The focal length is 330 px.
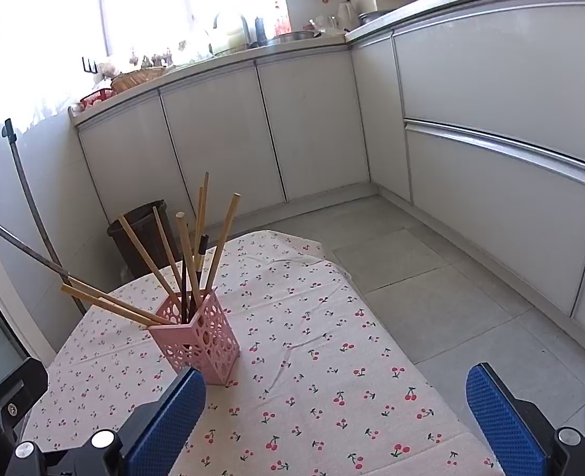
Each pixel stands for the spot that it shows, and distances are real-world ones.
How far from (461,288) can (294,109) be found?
963 millimetres

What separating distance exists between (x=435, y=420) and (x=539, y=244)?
0.527 meters

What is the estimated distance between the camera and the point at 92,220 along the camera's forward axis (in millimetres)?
1176

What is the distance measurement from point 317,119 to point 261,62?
1.149 ft

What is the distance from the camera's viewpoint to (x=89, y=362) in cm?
47.5

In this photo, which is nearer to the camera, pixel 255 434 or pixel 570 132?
pixel 255 434

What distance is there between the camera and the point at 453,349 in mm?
626

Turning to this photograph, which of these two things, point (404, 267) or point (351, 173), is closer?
point (404, 267)

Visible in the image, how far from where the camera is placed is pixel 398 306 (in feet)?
2.647

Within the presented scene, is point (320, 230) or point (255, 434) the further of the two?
point (320, 230)

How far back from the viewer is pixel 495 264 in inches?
30.88

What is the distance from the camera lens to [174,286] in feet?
2.045

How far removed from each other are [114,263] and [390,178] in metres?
1.210

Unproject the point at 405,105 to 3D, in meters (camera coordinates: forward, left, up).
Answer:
(0.971, -0.357, 0.448)

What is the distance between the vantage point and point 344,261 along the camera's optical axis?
1072 mm

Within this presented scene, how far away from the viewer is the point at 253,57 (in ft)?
3.870

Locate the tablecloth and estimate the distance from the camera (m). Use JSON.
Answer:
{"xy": [316, 438], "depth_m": 0.277}

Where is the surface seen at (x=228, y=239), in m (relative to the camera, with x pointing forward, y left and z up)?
(1.484, 0.293, -0.001)
